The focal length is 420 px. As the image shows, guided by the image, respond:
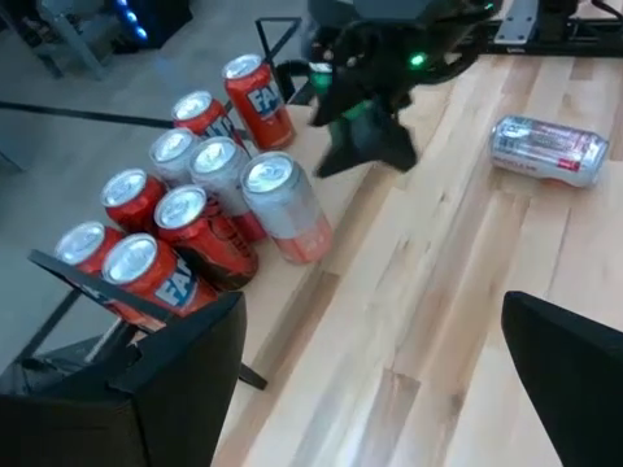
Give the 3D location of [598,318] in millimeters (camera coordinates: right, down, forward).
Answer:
(282, 83, 393)

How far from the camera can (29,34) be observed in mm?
3080

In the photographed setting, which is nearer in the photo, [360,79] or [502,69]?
[360,79]

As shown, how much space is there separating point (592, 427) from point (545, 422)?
0.61 inches

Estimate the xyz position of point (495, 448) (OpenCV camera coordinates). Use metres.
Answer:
(0.162, 0.190, 0.358)

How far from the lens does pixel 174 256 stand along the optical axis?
40.7 cm

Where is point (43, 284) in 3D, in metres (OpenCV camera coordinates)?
(-1.193, 0.229, 1.935)

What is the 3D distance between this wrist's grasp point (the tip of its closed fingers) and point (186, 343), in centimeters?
5.1

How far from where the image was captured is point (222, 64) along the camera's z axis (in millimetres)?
2608

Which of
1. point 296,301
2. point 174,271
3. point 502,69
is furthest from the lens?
point 502,69

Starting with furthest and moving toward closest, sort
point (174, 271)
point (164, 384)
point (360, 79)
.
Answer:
1. point (174, 271)
2. point (360, 79)
3. point (164, 384)

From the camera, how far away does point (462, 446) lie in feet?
1.203

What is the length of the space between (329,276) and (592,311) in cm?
28.5

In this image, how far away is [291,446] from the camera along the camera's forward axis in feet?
1.352

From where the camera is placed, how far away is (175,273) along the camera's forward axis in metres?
0.403

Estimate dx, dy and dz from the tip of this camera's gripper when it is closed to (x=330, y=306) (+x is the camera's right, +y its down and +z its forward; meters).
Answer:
(0.006, 0.066, 0.385)

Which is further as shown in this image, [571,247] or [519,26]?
[519,26]

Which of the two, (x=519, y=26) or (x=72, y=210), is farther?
(x=72, y=210)

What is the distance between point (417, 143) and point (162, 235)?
382 mm

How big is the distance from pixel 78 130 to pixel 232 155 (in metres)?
2.662

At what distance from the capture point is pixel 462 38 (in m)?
0.314

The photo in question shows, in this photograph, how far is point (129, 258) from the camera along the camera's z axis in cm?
39.7

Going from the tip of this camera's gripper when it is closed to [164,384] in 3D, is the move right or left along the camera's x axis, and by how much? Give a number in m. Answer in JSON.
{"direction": "left", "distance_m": 0.040}

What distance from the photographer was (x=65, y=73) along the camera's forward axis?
326.4 centimetres

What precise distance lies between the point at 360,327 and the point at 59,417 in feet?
1.429

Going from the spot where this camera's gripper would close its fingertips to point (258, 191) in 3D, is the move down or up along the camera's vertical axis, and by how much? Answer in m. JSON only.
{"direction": "up", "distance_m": 0.060}

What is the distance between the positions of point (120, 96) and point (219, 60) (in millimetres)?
701
